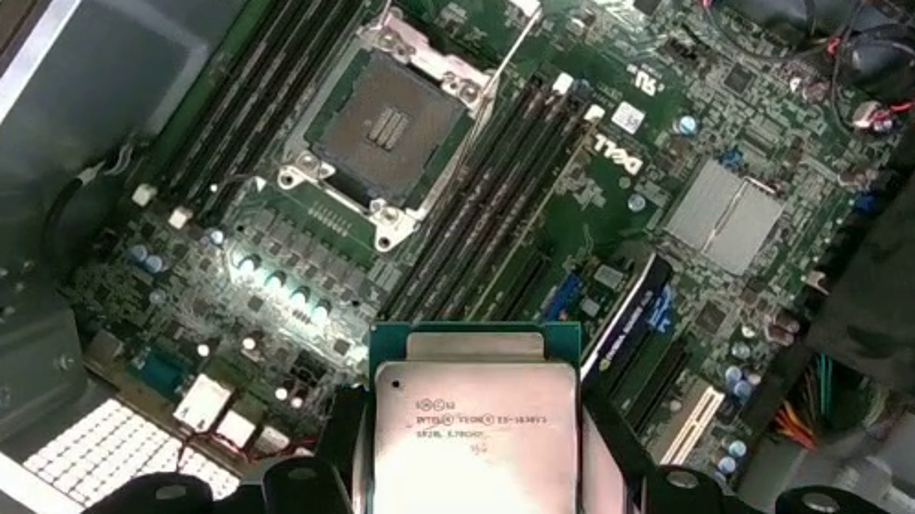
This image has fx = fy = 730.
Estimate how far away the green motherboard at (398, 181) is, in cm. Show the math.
Real span ≈ 30.8 cm
Edge pixels: (210, 62), (746, 403)
Span in the image = √((746 - 210)² + (403 - 62)²) = 635 px
Depth = focal length · real span / span in the image = 730 · 30.8 / 635 = 35.4 cm
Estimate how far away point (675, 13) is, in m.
0.356
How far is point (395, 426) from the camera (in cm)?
14.9
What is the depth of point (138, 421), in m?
0.307
